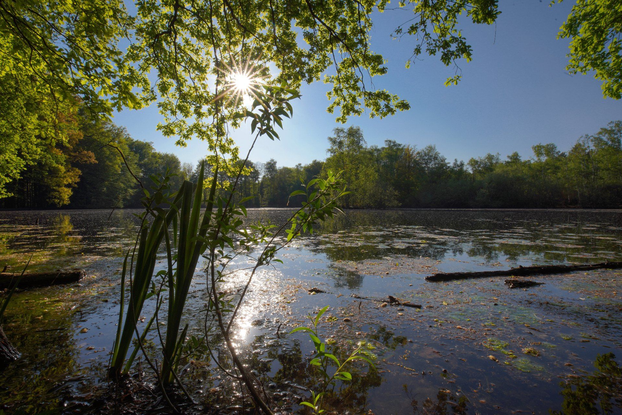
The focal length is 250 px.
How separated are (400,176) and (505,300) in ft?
171

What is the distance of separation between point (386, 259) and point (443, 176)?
5470 cm

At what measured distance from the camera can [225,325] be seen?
285cm

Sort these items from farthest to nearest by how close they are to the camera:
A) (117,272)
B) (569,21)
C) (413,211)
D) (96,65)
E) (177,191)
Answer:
(413,211)
(569,21)
(117,272)
(96,65)
(177,191)

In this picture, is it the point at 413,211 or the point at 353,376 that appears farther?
the point at 413,211

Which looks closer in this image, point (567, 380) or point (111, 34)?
point (567, 380)

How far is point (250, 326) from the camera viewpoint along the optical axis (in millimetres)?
2777

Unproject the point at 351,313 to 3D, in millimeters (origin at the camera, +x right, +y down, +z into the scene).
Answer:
(494, 1311, 3129)

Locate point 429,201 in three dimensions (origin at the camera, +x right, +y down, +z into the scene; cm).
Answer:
(2085, -97, 4466)

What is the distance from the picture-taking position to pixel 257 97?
3.95 ft

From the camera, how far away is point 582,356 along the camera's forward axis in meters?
2.19

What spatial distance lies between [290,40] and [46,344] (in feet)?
21.3

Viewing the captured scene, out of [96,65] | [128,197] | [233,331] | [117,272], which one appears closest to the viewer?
[233,331]

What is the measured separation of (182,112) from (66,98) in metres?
2.88

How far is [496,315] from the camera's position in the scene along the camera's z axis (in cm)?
304

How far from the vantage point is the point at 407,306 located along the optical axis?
11.0 feet

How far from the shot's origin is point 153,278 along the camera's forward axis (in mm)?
4789

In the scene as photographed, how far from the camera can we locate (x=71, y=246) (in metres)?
7.39

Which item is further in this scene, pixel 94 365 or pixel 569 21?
pixel 569 21

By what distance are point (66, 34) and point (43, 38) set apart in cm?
37

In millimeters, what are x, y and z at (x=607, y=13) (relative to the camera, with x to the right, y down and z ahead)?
(8159, -5341, 6969)

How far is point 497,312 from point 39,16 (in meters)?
6.28

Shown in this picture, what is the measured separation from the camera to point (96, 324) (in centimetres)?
270
